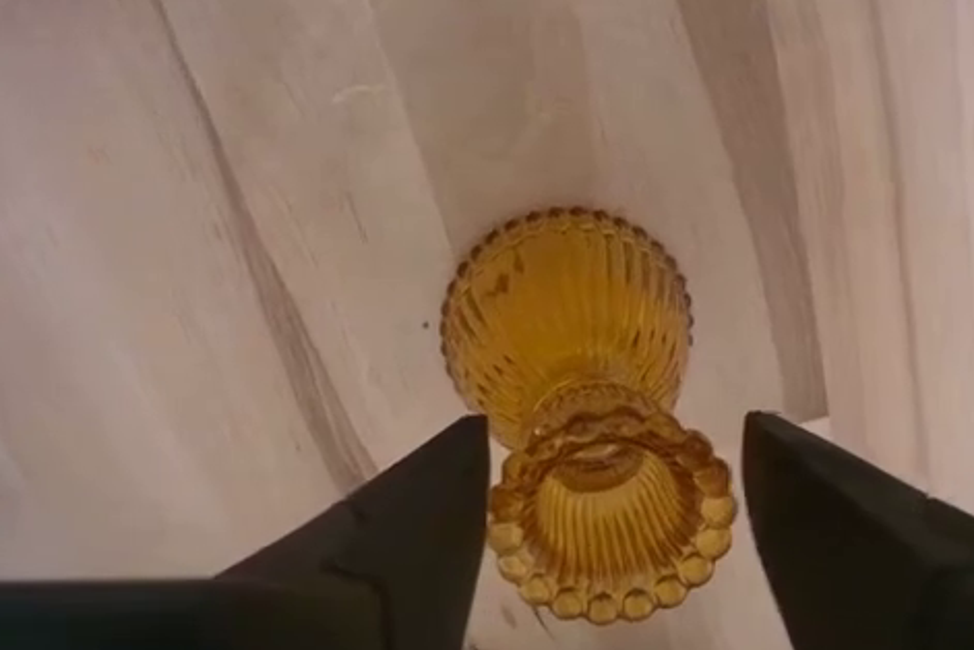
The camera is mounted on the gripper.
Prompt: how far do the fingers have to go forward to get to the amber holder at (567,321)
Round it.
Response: Approx. 5 cm.

